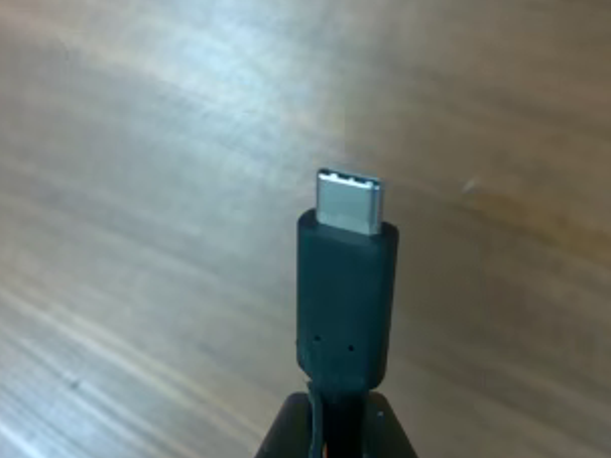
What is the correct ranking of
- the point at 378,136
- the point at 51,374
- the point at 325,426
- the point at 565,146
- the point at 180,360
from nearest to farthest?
the point at 325,426 < the point at 565,146 < the point at 378,136 < the point at 180,360 < the point at 51,374

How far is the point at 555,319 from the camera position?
293mm

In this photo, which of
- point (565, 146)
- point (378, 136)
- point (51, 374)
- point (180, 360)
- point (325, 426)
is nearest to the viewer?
point (325, 426)

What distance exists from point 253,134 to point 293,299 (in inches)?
3.55

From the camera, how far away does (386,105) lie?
32.9 centimetres

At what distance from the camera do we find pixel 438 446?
0.30 metres

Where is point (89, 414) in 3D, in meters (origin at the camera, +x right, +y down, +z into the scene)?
(-0.115, 0.099, 0.363)

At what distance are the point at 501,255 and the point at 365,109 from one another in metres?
0.10

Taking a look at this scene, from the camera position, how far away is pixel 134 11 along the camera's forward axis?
383mm

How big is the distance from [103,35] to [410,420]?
0.907 feet

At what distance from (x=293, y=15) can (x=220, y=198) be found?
0.351ft

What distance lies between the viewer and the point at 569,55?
0.30 meters

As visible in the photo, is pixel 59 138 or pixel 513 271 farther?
pixel 59 138

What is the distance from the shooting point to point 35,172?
392mm

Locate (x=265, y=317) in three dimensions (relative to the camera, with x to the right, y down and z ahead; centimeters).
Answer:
(-2.0, 4.4, 33.7)

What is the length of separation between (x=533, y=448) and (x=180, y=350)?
179 mm

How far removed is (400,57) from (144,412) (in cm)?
22.7

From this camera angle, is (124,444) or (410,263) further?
(124,444)

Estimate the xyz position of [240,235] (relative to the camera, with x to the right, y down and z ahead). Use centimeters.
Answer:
(-3.3, 0.3, 34.6)

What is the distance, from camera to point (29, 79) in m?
0.40

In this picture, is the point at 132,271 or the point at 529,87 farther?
the point at 132,271

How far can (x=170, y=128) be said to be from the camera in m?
0.37

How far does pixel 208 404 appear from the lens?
34.2cm
